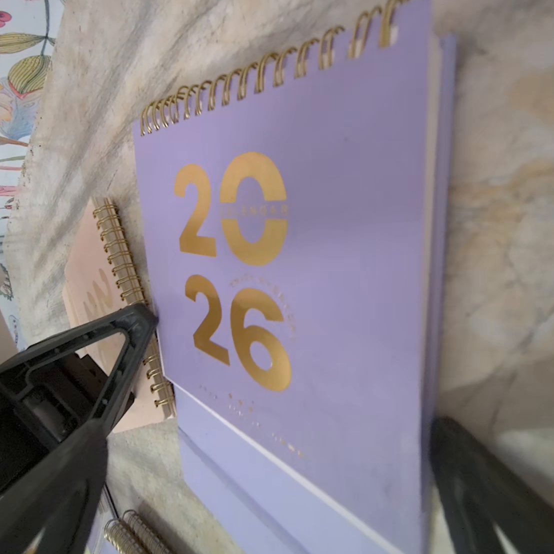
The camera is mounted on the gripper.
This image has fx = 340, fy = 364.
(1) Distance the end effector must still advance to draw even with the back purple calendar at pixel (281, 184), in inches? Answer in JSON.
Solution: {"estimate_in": 1.7}
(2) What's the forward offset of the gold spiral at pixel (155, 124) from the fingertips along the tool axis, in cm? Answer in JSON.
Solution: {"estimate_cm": 10.4}
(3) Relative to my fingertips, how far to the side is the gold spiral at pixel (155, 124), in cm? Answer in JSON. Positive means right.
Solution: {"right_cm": -5.5}
